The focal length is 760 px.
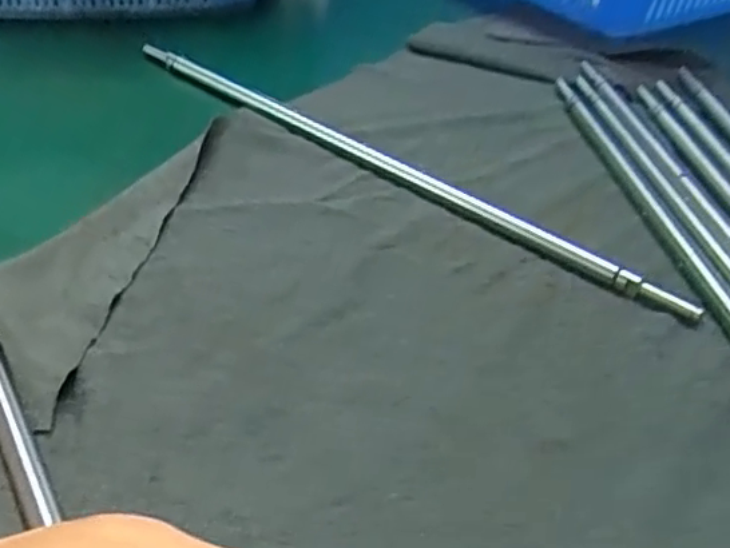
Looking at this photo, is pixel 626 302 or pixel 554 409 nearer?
pixel 554 409

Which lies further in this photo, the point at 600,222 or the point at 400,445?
the point at 600,222

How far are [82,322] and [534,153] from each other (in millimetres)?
187

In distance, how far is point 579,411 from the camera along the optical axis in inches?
7.94

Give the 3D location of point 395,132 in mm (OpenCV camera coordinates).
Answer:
(13, -60, 325)

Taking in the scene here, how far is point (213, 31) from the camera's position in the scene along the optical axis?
430 mm

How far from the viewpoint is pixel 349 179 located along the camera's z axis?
0.292 metres

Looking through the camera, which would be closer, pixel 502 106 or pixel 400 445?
pixel 400 445

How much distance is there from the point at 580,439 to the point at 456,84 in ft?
0.683

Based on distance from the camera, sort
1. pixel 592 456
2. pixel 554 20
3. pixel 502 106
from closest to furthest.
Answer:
pixel 592 456, pixel 502 106, pixel 554 20

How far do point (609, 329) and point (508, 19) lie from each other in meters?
0.250

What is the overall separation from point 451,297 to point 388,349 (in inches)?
1.22

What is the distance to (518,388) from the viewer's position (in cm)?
20.7

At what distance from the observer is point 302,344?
0.223m

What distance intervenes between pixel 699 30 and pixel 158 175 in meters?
0.317

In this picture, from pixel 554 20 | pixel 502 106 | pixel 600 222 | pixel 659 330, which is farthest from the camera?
pixel 554 20

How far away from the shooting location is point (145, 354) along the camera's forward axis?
217 millimetres

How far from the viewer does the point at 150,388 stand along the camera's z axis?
20.5 centimetres

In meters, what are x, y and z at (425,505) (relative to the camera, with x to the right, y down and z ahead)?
(0.014, 0.055, 0.181)

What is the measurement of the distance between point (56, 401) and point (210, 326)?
0.048 m

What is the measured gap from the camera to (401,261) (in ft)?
0.836

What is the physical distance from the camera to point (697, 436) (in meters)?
0.193

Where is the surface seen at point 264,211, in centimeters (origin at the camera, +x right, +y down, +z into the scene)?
(-3.7, -2.3, 27.7)
